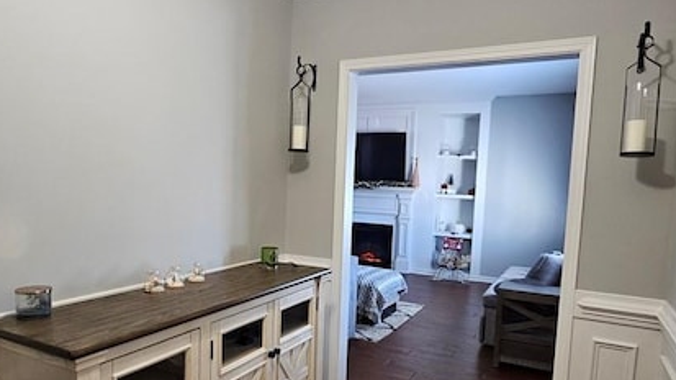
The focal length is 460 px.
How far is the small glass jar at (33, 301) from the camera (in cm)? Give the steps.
Edges: (14, 301), (52, 301)
Real span: about 12.6 cm
Apparent span = 52 - 14 = 38 px
Depth = focal length * real span / apparent span = 460 * 12.6 / 38 = 152.5 cm
